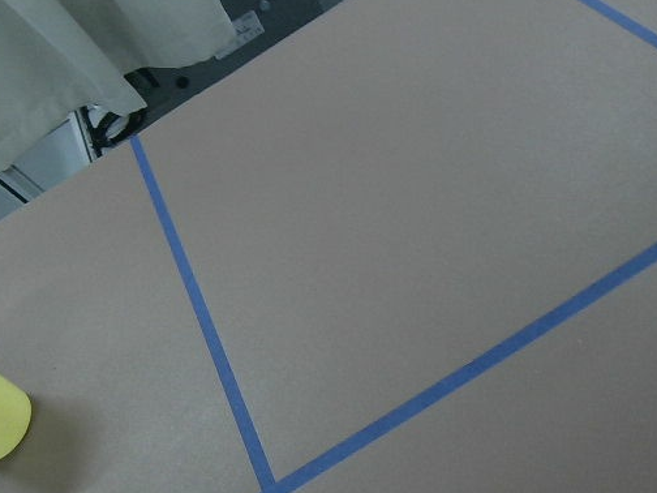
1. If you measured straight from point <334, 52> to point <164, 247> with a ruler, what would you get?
They're about 24.2 centimetres apart.
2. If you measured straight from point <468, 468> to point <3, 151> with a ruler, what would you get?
They're about 109.9 centimetres apart.
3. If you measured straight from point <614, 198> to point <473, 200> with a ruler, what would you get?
They're about 9.2 centimetres apart.
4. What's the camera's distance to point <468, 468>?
I'd say 33.5 centimetres.
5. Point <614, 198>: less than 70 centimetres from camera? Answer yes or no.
yes
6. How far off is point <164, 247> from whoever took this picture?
About 51.7 centimetres from the camera.
